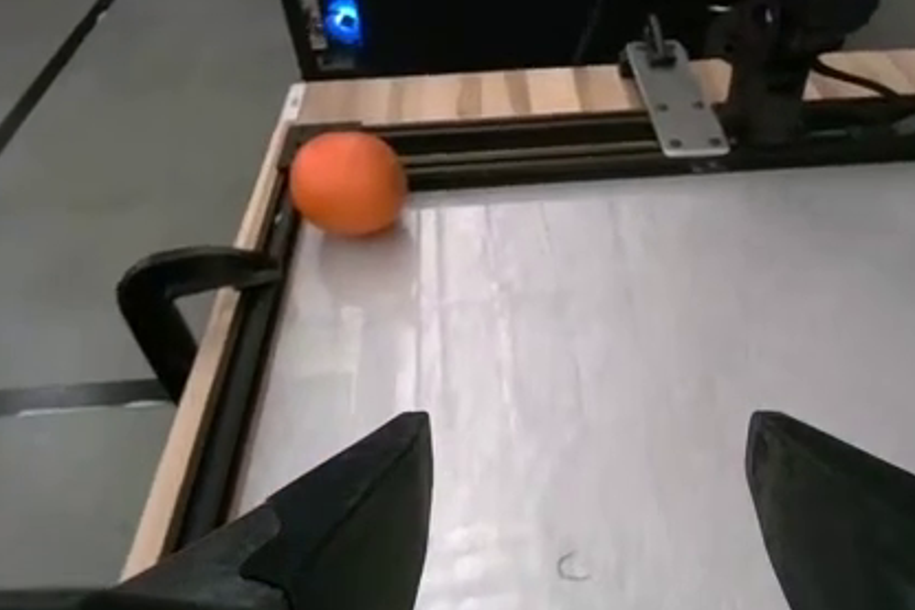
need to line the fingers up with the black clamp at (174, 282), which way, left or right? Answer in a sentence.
For the black clamp at (174, 282), it's left.
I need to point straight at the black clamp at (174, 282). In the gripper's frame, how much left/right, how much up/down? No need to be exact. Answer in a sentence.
Go 230mm left and 72mm down.
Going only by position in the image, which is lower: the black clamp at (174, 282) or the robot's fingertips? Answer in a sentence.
In the image, the robot's fingertips appear lower than the black clamp at (174, 282).
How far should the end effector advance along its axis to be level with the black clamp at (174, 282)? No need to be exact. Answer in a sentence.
I'd say 328mm.
